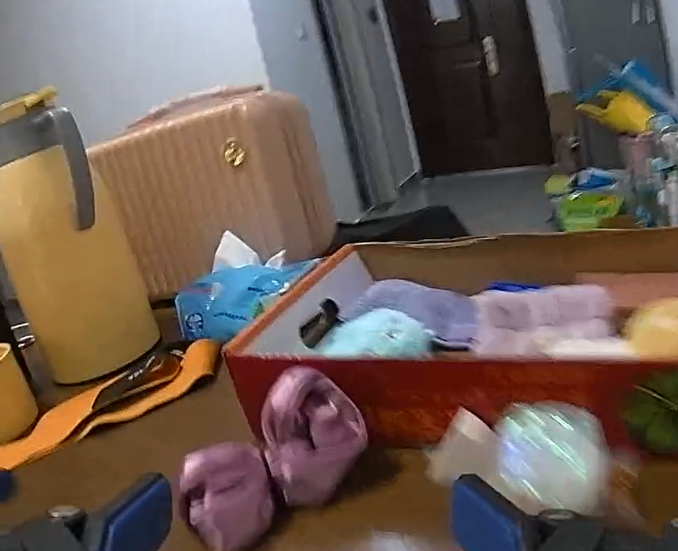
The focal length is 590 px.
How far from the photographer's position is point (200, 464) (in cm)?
30.6

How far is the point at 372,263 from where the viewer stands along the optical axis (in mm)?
564

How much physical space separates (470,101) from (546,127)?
634 millimetres

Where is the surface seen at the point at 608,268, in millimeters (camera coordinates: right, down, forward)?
(229, -10, 463)

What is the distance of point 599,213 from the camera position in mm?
2566

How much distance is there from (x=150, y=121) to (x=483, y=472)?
621 millimetres

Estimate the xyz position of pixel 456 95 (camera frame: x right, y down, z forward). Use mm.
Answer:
(944, -1464, 4529)

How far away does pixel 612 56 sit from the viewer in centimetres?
256.0

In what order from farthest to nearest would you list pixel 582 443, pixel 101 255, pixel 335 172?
pixel 335 172 > pixel 101 255 > pixel 582 443

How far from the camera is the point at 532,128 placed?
440.0 cm

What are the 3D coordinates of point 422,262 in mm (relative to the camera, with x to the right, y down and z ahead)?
(77, -13, 542)

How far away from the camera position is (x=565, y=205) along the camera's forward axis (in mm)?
2681

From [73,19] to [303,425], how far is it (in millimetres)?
3483

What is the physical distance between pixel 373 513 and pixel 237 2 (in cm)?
284.4

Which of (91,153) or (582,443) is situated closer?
(582,443)

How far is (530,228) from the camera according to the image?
3.131m

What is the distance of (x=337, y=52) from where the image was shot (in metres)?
3.755

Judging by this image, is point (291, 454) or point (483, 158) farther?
point (483, 158)

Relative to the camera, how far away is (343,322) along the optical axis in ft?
1.618

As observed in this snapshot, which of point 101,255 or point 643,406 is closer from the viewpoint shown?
point 643,406

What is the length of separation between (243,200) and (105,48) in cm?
290.8

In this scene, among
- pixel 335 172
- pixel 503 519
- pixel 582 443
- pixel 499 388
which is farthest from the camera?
pixel 335 172

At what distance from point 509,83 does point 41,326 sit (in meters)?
4.420
